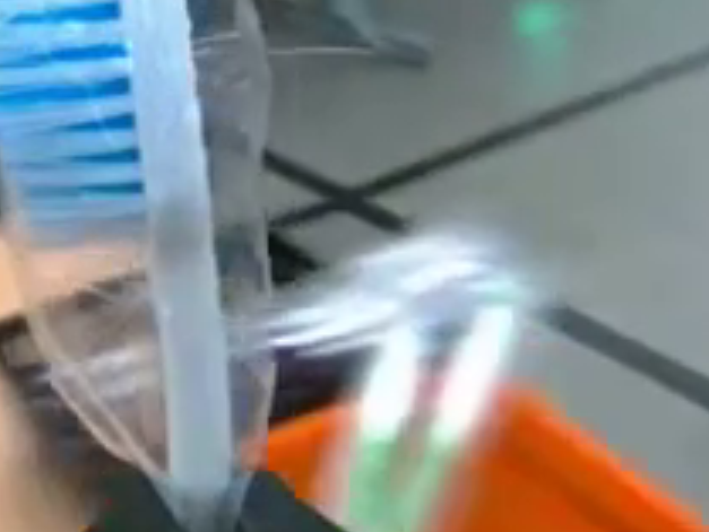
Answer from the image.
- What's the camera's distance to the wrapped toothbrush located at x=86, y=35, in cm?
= 9.5
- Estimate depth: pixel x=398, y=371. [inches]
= 15.8
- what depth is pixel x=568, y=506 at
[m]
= 0.397
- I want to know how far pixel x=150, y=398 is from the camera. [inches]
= 4.0
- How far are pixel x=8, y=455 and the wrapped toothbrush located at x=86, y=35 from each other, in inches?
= 15.3
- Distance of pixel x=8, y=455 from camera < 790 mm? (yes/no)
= yes
